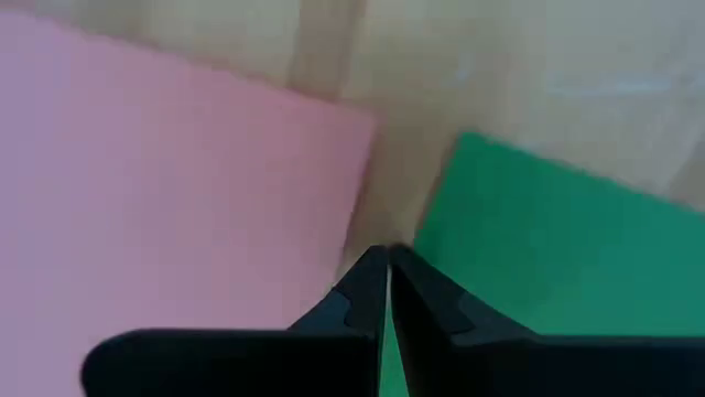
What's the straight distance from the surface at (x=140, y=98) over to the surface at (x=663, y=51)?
14.1 centimeters

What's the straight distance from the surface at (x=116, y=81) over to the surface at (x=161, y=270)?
6.3 centimeters

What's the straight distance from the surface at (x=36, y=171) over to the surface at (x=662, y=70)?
18.7 centimeters

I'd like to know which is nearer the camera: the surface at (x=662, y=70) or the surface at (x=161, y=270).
the surface at (x=662, y=70)

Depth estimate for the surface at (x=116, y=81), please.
10.5 centimeters

